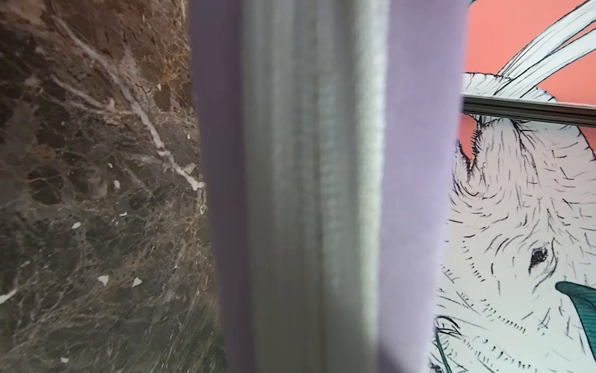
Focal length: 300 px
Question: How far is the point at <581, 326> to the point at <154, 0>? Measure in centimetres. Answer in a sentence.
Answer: A string stretched from the point at <581, 326> to the point at <154, 0> would measure 83.2 centimetres.

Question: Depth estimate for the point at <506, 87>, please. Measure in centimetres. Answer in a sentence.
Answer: Along the camera's viewing axis, the point at <506, 87> is 66.7 centimetres out.

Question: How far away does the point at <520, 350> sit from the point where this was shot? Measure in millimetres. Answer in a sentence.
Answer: The estimated depth of the point at <520, 350> from the camera is 599 millimetres.

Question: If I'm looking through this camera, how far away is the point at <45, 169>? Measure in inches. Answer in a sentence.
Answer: From the viewpoint of this photo, the point at <45, 169> is 6.1 inches away.

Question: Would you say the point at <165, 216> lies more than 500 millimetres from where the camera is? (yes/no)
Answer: No.

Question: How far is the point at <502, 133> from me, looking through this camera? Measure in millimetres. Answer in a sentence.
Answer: The depth of the point at <502, 133> is 716 millimetres.

